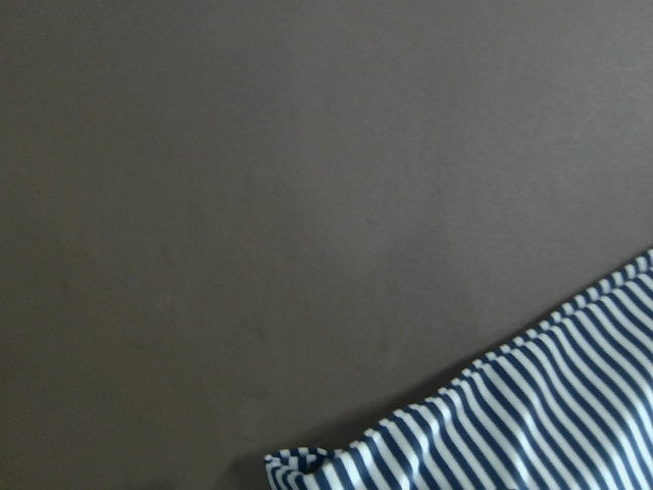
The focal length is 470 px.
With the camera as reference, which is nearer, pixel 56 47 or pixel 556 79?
pixel 56 47

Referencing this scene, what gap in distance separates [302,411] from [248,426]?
0.020 meters

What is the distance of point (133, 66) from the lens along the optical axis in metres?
0.171

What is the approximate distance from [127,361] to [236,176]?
0.077 m

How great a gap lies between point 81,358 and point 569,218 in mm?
192

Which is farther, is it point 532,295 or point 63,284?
point 532,295

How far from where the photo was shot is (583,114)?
19.3 cm

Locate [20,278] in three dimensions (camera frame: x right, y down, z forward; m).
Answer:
(-0.106, 0.011, 0.164)

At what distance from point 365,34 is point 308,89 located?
1.24 inches

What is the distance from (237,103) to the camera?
175 millimetres

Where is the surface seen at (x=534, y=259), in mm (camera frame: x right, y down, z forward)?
(82, 5, 188)

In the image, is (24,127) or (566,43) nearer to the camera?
(24,127)

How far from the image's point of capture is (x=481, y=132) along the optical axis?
0.187 meters

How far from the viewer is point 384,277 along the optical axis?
180mm

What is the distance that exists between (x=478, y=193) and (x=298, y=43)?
90 mm

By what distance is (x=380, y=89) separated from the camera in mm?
183

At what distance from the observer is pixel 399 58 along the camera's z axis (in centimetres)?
18.4

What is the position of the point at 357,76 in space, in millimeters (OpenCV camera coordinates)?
(12, -66, 181)

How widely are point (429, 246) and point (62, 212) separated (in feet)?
0.438

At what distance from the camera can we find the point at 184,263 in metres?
0.171

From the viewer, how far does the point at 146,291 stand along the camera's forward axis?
169 millimetres
